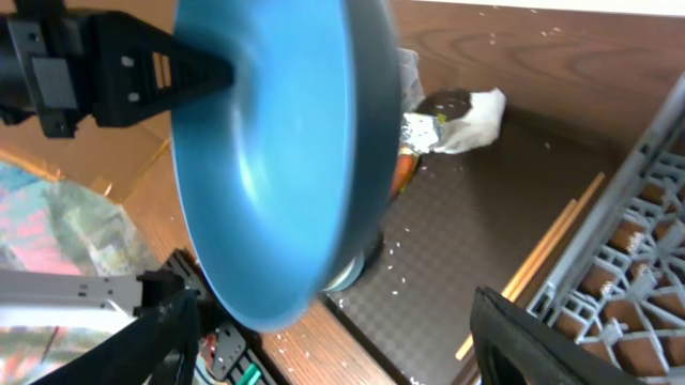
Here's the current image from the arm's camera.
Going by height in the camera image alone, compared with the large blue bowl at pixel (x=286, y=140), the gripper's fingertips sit lower.
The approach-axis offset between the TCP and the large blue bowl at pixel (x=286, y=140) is 13.8 cm.
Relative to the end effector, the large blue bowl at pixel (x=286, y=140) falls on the left.
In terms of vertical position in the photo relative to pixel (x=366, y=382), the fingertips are further up.
